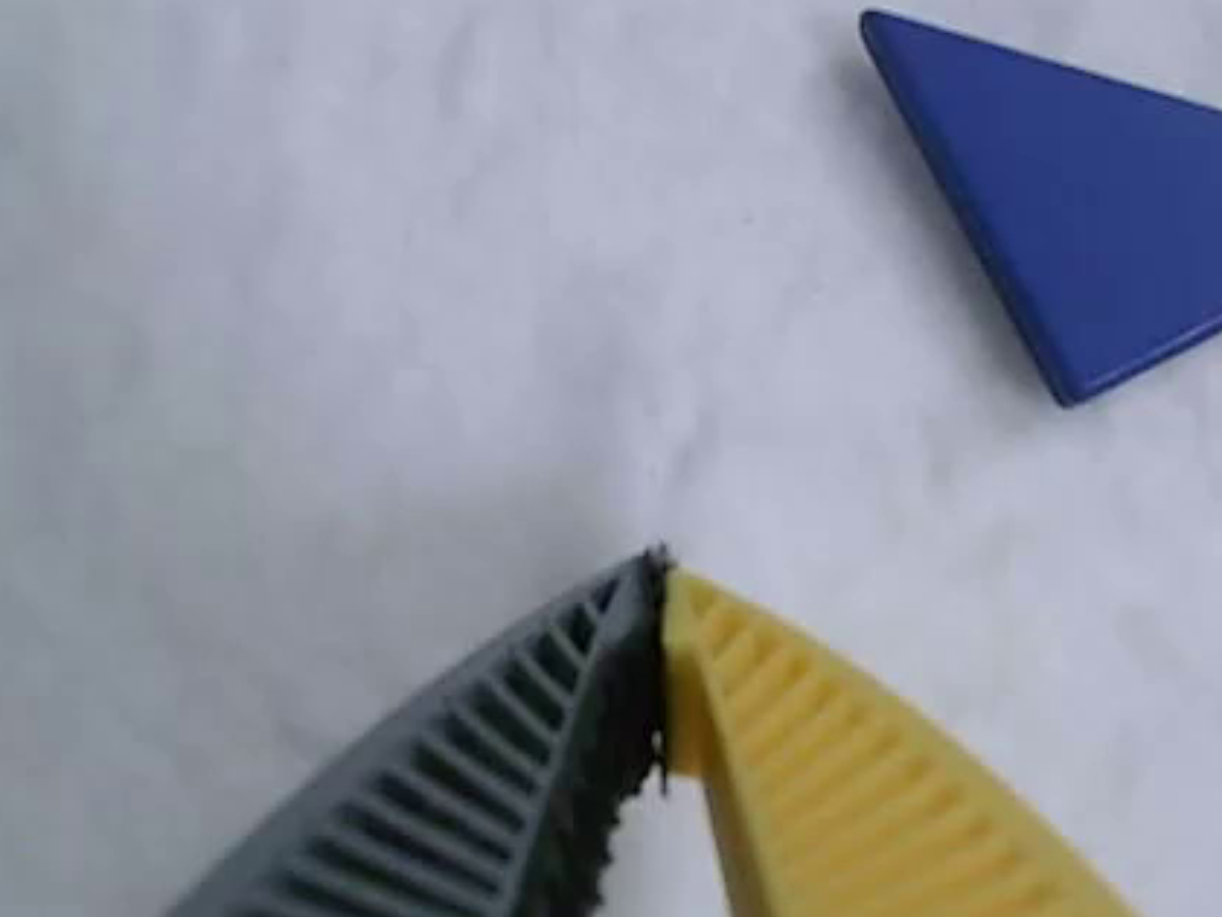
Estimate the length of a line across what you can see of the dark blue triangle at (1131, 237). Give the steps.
Real size ≈ 3.2 cm
Edges: (1083, 402), (1172, 98)
Size in the image = sqrt((1172 - 1083)^2 + (402 - 98)^2) = 317 px
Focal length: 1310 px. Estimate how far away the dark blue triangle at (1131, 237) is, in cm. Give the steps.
Depth = focal length * real size / size in the image = 1310 * 3.2 / 317 = 13.2 cm
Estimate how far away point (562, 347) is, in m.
0.14
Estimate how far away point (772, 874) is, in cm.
9.0
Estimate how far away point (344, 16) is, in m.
0.15
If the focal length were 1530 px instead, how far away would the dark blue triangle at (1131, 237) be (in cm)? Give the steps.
Depth = focal length * real size / size in the image = 1530 * 3.2 / 317 = 15.4 cm
